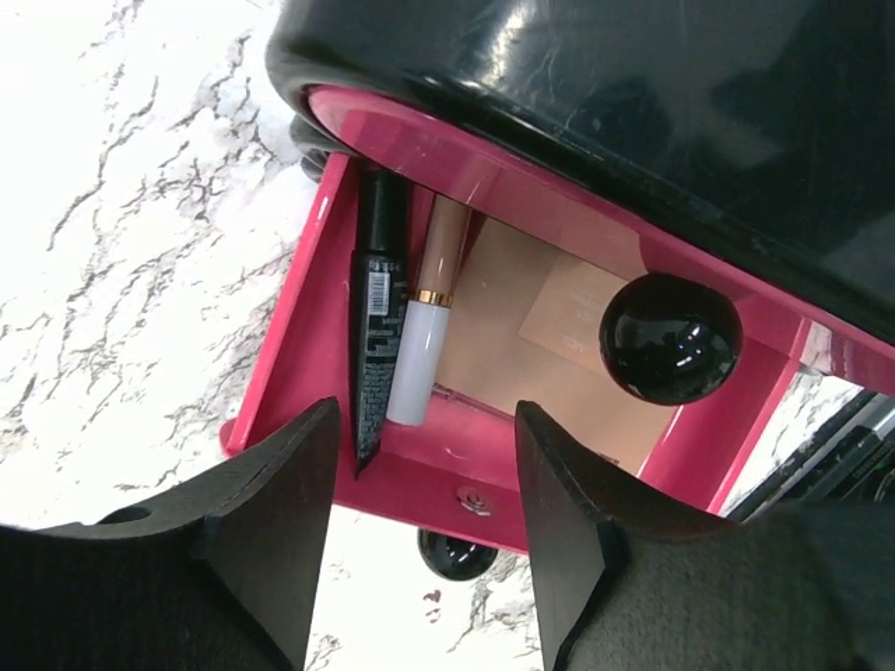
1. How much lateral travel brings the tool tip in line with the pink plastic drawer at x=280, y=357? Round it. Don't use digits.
four centimetres left
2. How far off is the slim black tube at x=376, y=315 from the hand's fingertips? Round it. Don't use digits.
four centimetres
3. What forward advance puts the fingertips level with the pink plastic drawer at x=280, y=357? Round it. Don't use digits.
two centimetres
